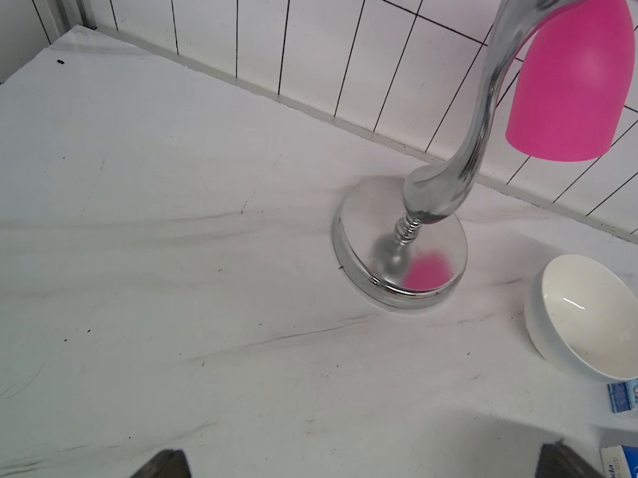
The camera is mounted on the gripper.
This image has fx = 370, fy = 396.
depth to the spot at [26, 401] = 258 millimetres
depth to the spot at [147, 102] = 418 millimetres
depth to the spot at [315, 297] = 338 millimetres
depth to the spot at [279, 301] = 330 millimetres
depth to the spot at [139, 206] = 352 millimetres
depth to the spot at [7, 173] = 342 millimetres
